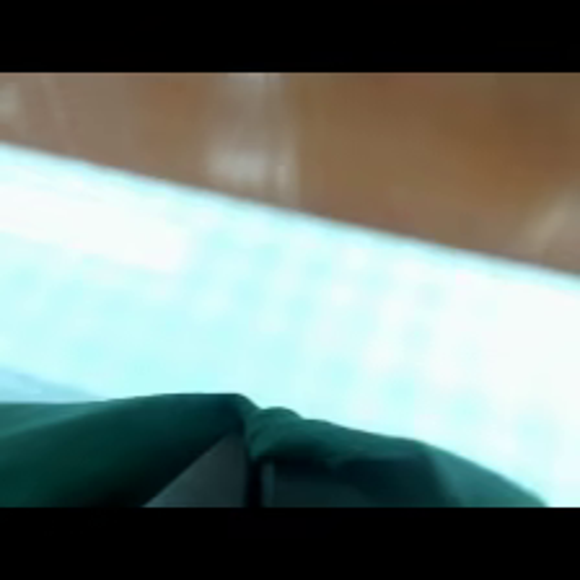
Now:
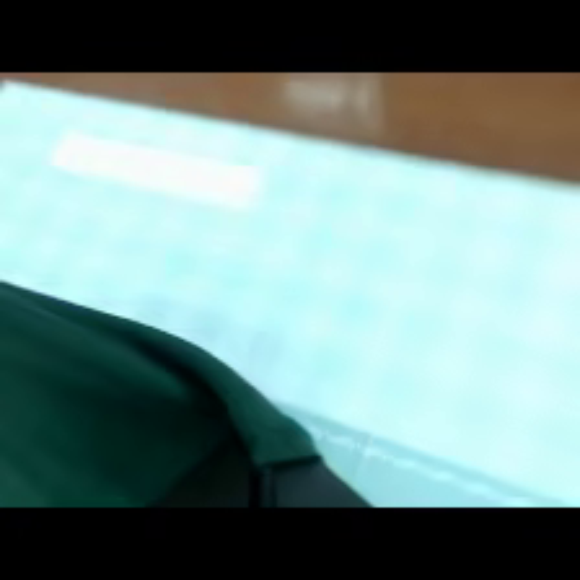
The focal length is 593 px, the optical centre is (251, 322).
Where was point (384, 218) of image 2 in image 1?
[307, 275]
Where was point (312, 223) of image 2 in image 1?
[244, 277]
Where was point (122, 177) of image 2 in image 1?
[68, 227]
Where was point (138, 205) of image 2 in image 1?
[83, 254]
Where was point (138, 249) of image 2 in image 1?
[82, 294]
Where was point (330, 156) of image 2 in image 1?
[260, 220]
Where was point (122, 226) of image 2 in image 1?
[67, 272]
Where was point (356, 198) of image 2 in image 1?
[283, 256]
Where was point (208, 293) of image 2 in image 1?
[148, 336]
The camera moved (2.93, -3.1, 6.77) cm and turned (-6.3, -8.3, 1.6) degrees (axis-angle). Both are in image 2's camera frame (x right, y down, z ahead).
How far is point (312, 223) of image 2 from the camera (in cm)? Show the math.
Match in image 1: (244, 277)
Lens distortion: small
With the camera's turn undone = (244, 277) rotated by (6.3, 8.3, -1.6) degrees = (329, 209)
Disparity in x = 329 - 312 = 17 px
Pixels from centre = 329 - 251 = 78 px
Depth = (focal length · move right - pixels from centre · move ahead) / disparity = (593 · 2.93 - 78 · 6.77) / 17 = (1737.49 - 528.06) / 17 = 1209.43 / 17 = 71.1 cm
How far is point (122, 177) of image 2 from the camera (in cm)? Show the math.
Match in image 1: (68, 227)
Lens distortion: small
With the camera's turn undone = (68, 227) rotated by (6.3, 8.3, -1.6) degrees = (152, 167)
Disparity in x = 152 - 122 = 30 px
Pixels from centre = 152 - 251 = -99 px
Depth = (focal length · move right - pixels from centre · move ahead) / disparity = (593 · 2.93 - (-99) · 6.77) / 30 = (1737.49 - (-670.23)) / 30 = 2407.72 / 30 = 80.3 cm
